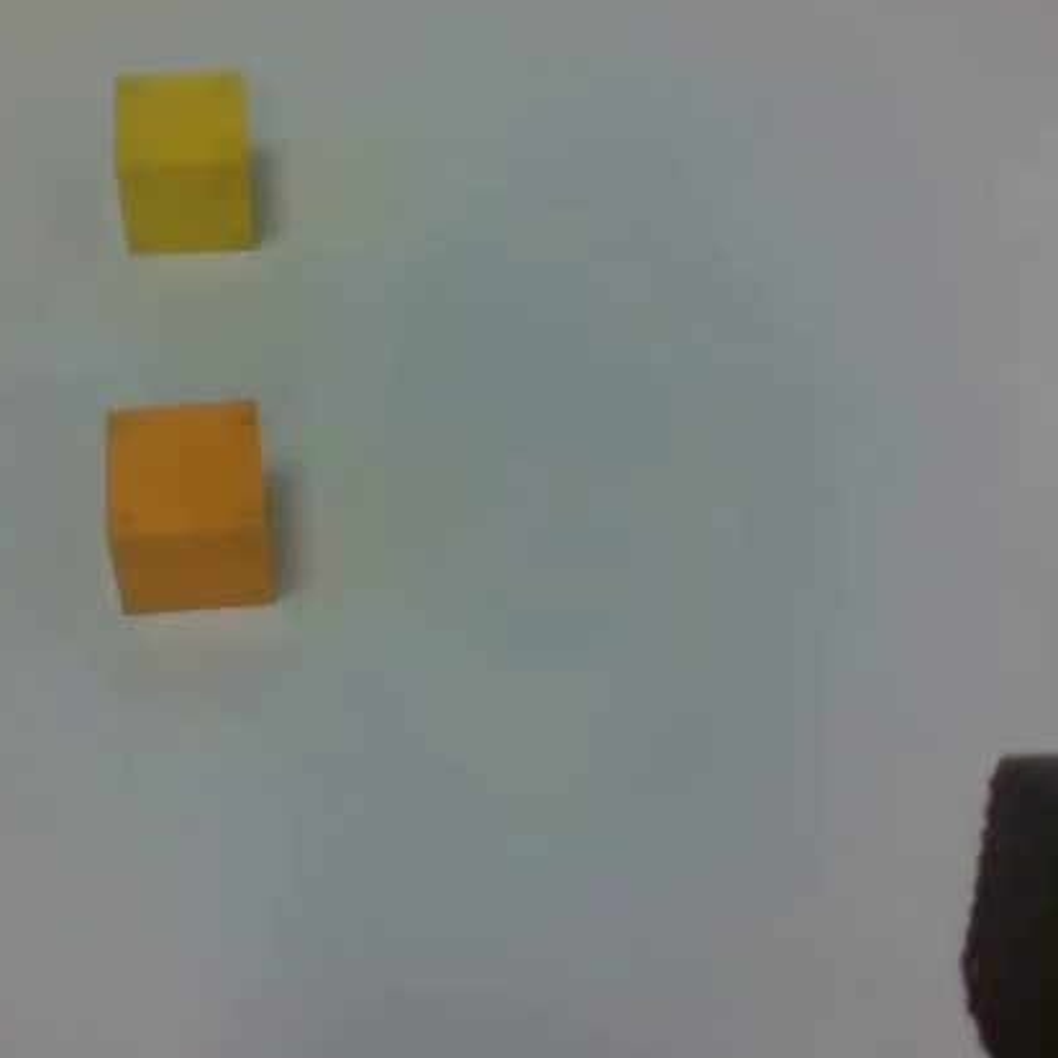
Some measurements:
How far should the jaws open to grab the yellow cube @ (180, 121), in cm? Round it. The yellow cube @ (180, 121): about 4 cm.
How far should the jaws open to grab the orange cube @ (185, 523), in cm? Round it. The orange cube @ (185, 523): about 4 cm.
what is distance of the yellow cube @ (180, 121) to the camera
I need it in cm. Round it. It's about 47 cm away.
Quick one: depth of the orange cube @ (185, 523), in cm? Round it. Its depth is about 38 cm.
